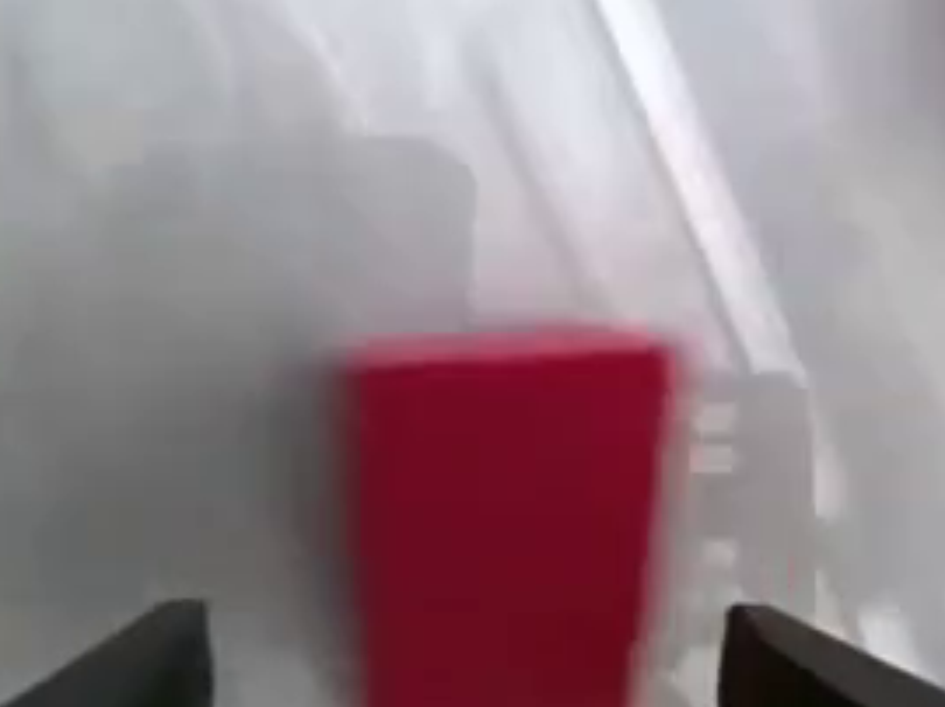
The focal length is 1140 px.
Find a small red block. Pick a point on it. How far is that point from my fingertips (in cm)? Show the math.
Where the fingertips would meet: at (474, 654), depth ≈ 10.9 cm
Small red block: at (498, 586), depth ≈ 11.4 cm
Forward = object depth − fingertip depth = 11.4 − 10.9 = 0.5 cm
Right of the fingertips ≈ 0.3 cm
Down from the fingertips ≈ -0.6 cm
Distance = √(forward² + right² + down²) = √(0.5² + 0.3² + (-0.6)²) = 0.8 cm
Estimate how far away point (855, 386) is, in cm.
12.9
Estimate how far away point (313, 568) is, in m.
0.130
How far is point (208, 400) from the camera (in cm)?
12.6
